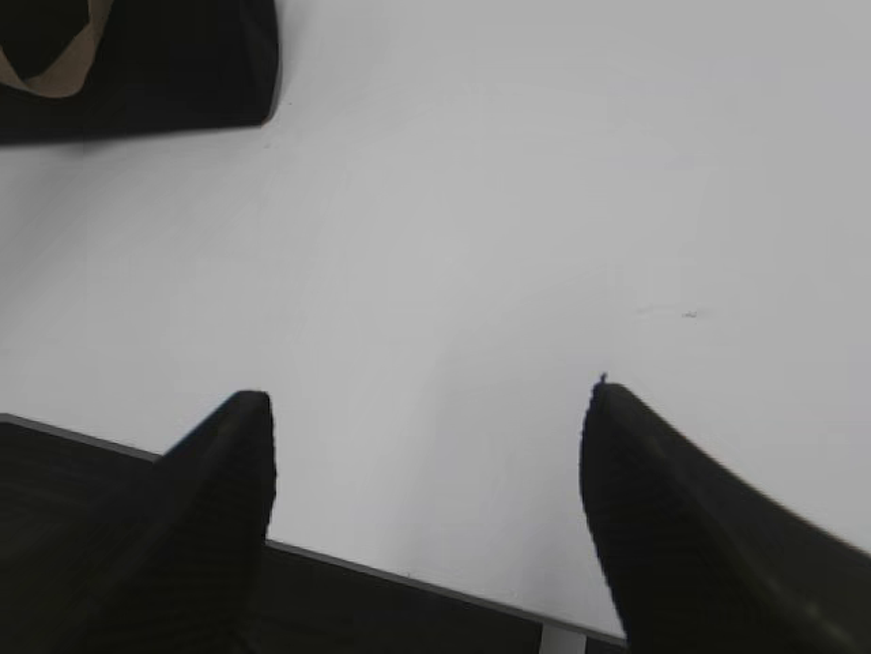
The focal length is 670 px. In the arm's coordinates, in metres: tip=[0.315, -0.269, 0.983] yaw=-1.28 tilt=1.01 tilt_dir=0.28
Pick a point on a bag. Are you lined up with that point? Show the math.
Bag: at (149, 63)
Where the gripper would land if lowered vertically: (413, 623)
Offset right in the image ≈ -0.162 m
Offset up in the image ≈ 0.305 m
Image right, in the arm's axes = (cos(yaw), sin(yaw)) = (cos(-1.28), sin(-1.28)) = (0.287, -0.958)
Image up, in the arm's axes = (-sin(yaw), cos(yaw)) = (0.958, 0.287)
Move = offset right × image right + offset up × image up = -0.162 × (0.287, -0.958) + 0.305 × (0.958, 0.287) = (0.246, 0.243) m
Target = tip + move = (0.315, -0.269) + (0.246, 0.243) = (0.561, -0.026) m
Length of the move = √(0.246² + 0.243²) = 0.346 m
Lined up (within 0.02 m)? 0.346 ≥ 0.02, so no
